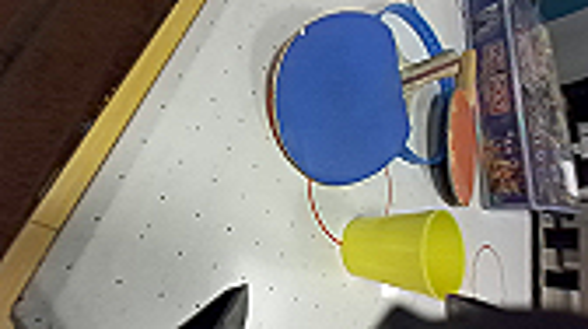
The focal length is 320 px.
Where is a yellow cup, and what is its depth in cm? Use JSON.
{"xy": [404, 253], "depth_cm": 24.5}
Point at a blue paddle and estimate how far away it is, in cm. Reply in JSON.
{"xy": [341, 96], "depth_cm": 29.0}
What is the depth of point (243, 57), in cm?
25.5
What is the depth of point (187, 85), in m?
0.222
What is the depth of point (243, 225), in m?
0.235
